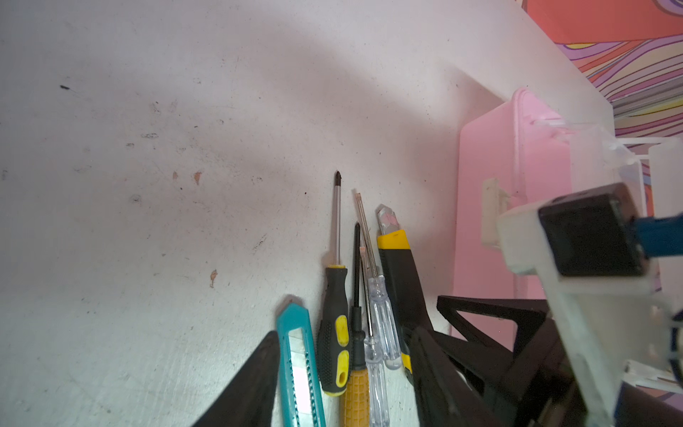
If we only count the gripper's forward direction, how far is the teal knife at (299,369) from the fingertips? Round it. About 4 cm.
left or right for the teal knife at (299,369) Left, no doubt.
